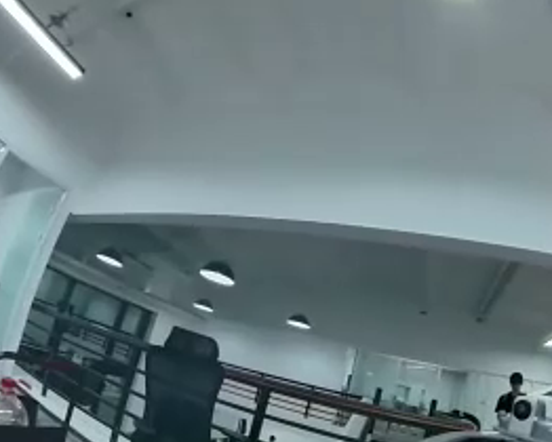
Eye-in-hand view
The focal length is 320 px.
Looking at this photo, what's the depth of the spot at [150, 163] (cm)? No need to be exact. Use a full sentence. -> The spot at [150, 163] sits 343 cm from the camera.
ok so the spot at [199, 396] and the spot at [304, 123], which one is further away from the camera in this shot
Use a full sentence. -> Between the spot at [304, 123] and the spot at [199, 396], the one that lies farther from the camera is the spot at [304, 123].
From the camera, how far is the spot at [329, 72] (cm)? No need to be exact. Use a full sentence. -> Relative to the camera, the spot at [329, 72] sits at a depth of 277 cm.
If you measured straight from the spot at [361, 91] to the spot at [496, 70] with a ruler, what would you get (cm)? No need to be exact. Use a full sentence. -> Taking depth into account, the spot at [361, 91] and the spot at [496, 70] are 108 cm apart.
